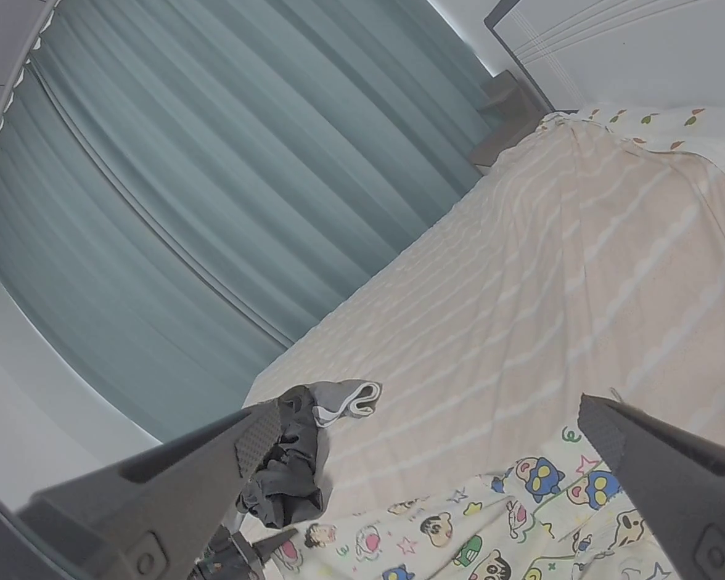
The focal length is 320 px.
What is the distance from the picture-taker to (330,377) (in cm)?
100.9

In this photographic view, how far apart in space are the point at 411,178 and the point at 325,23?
0.838 meters

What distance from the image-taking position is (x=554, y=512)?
249 millimetres

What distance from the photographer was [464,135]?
1.376 m

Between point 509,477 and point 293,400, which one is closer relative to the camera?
point 509,477

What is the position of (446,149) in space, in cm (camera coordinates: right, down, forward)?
(38.4, -66.3, 137.7)

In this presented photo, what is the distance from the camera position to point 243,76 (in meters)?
1.260

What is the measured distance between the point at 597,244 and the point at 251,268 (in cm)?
160.7

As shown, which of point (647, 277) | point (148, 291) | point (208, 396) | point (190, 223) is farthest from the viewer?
point (208, 396)

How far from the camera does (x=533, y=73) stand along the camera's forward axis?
835 millimetres

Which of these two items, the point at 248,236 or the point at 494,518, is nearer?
the point at 494,518

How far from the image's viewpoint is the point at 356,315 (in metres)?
1.204

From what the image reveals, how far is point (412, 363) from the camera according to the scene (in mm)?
690

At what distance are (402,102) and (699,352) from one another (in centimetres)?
144.1

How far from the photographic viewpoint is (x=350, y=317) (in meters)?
1.252

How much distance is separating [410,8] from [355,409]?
1.587 meters

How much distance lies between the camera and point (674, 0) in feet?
0.641

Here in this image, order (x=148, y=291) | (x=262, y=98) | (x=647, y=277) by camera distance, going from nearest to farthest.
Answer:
1. (x=647, y=277)
2. (x=262, y=98)
3. (x=148, y=291)

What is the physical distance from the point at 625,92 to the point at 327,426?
1.089 metres

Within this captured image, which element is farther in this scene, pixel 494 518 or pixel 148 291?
pixel 148 291

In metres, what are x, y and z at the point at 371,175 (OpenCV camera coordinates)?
(0.033, -0.529, 1.434)

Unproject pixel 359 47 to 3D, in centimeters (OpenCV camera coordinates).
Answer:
(-5.4, -107.5, 119.2)

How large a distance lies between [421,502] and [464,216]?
83.8 centimetres
